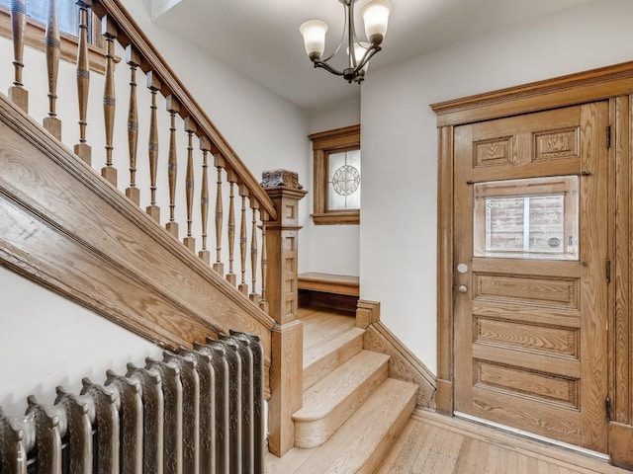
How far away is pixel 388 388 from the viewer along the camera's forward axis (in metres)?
2.42

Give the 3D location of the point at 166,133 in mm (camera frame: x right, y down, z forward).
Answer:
(-1110, -765, 2326)

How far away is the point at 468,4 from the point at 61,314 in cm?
263

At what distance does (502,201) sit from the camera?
219 cm

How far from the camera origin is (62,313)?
1027 mm

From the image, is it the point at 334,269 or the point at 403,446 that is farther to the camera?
the point at 334,269

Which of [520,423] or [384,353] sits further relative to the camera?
[384,353]

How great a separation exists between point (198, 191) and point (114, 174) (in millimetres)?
1382

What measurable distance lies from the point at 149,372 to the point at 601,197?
100 inches

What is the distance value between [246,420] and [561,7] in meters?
2.98

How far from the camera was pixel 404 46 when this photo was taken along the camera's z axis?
2.39m

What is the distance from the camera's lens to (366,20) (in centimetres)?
151

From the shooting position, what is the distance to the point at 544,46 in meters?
2.06

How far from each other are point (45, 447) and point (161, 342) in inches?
18.7

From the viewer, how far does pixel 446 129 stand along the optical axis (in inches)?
92.9

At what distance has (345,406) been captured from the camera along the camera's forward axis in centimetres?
196

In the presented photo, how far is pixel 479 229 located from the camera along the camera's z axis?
227cm

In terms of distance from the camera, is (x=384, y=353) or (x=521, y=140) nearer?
(x=521, y=140)

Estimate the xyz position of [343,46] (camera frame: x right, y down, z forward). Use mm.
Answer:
(211, -1478, 2438)

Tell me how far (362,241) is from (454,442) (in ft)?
5.22

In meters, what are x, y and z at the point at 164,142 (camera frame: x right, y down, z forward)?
(-1.13, -0.70, 2.34)

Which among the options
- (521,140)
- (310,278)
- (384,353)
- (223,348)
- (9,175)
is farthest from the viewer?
(310,278)

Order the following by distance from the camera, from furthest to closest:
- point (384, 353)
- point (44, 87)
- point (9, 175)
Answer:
point (384, 353)
point (44, 87)
point (9, 175)
